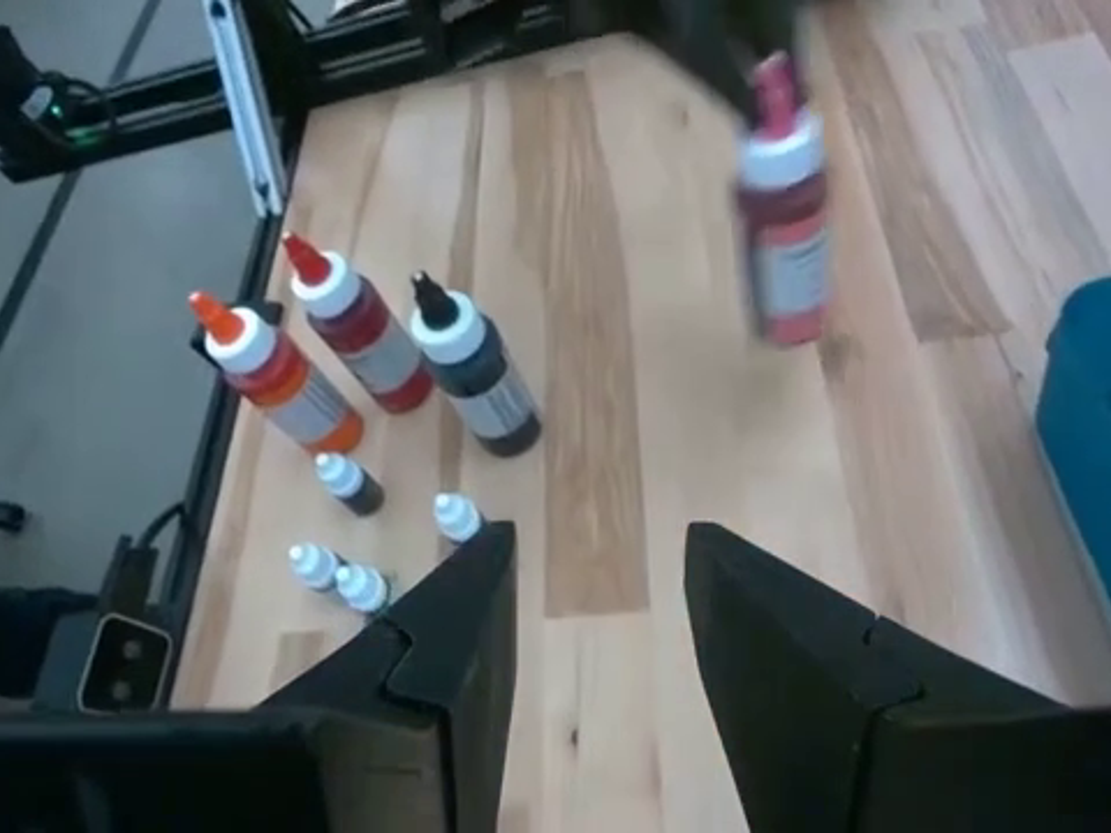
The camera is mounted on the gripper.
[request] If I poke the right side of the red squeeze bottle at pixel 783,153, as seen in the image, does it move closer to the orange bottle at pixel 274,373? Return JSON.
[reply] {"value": "yes"}
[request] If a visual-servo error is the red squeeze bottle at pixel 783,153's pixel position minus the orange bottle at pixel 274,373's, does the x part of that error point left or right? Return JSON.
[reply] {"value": "right"}
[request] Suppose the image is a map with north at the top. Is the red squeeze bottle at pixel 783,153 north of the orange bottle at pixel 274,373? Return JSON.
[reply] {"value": "yes"}
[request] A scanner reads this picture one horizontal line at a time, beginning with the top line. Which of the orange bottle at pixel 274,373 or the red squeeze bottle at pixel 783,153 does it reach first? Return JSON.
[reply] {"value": "the red squeeze bottle"}
